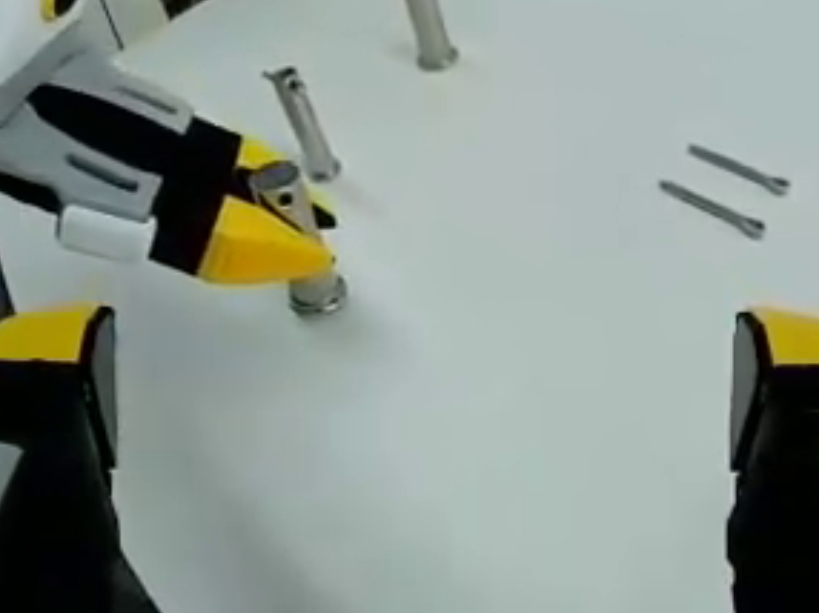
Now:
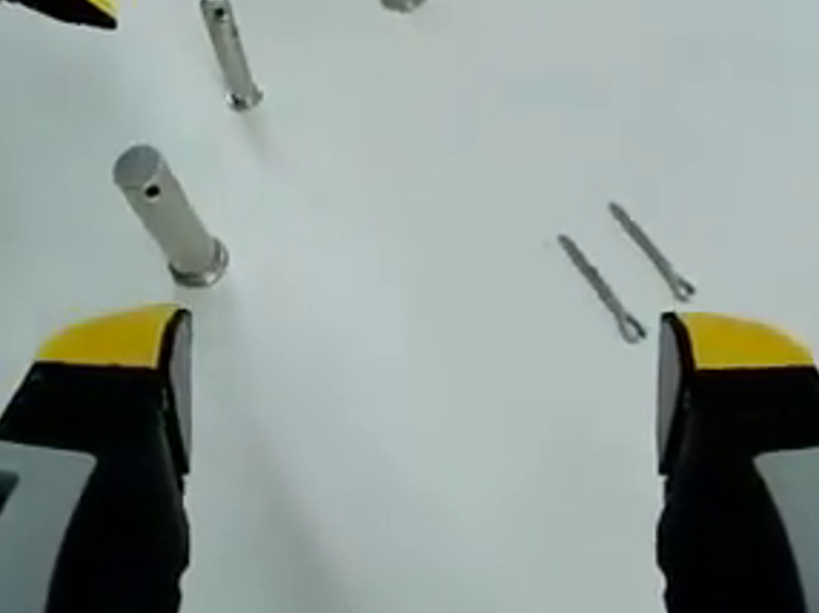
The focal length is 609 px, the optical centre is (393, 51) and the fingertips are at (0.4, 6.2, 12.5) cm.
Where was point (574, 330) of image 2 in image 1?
[702, 243]
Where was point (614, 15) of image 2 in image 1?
[625, 20]
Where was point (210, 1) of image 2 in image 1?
[282, 77]
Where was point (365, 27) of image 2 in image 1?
[411, 89]
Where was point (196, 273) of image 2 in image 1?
[316, 302]
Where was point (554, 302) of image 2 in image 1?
[675, 229]
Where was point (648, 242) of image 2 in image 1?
[734, 163]
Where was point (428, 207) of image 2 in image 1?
[531, 198]
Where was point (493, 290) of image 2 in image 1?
[619, 238]
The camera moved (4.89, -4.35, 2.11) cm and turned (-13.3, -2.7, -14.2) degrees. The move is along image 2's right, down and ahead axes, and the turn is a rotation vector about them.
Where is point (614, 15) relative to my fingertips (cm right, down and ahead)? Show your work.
Same point in image 1: (625, 20)
Lens distortion: small
With the camera's turn undone = (625, 20) rotated by (13.3, 2.7, 14.2) degrees = (684, -61)
Parallax in y = -61 - 15 = -76 px
Pixels from centre = -61 - 51 = -112 px
Depth = (focal length · move down - pixels from centre · move ahead) / parallax = (609 · (-4.35) - (-112) · 2.11) / (-76) = (-2649.15 - (-236.32)) / (-76) = -2412.83 / (-76) = 31.7 cm
Right of the camera ≈ 12.0 cm
Down from the camera ≈ -1.9 cm
Offset = (right, down, depth) - fingertips = (12.0, -1.9, 31.7) - (0.4, 6.2, 12.5) = (11.6, -8.1, 19.2) cm
Between the fingers? no
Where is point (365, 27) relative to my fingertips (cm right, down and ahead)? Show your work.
Same point in image 1: (411, 89)
Lens distortion: small
With the camera's turn undone = (411, 89) rotated by (13.3, 2.7, 14.2) degrees = (448, -45)
Parallax in x = 448 - 365 = 83 px
Pixels from centre = 448 - 393 = 55 px
Depth = (focal length · move right - pixels from centre · move ahead) / parallax = (609 · 4.89 - 55 · 2.11) / 83 = (2978.01 - 116.05) / 83 = 2861.96 / 83 = 34.5 cm
Right of the camera = (x - centre x) · depth / focal length = (365 - 393) · 34.5 / 609 = -1.6 cm
Down from the camera = (y - centre y) · depth / focal length = (27 - 51) · 34.5 / 609 = -1.4 cm
Offset = (right, down, depth) - fingertips = (-1.6, -1.4, 34.5) - (0.4, 6.2, 12.5) = (-2.0, -7.6, 22.0) cm
Between the fingers? no
